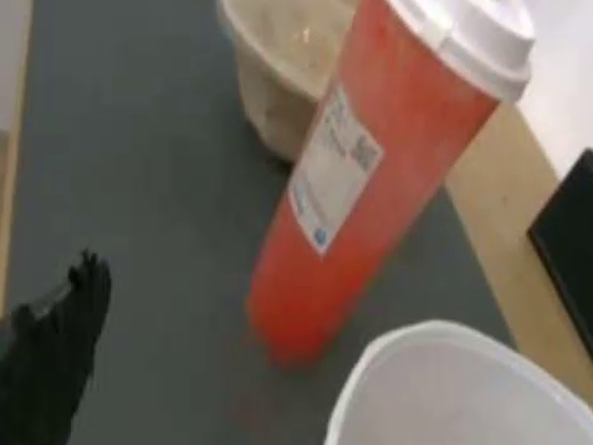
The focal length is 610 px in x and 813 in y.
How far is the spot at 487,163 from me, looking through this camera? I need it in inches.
28.7 inches

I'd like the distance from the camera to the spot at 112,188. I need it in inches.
14.9 inches

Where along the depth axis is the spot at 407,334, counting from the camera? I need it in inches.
10.8 inches

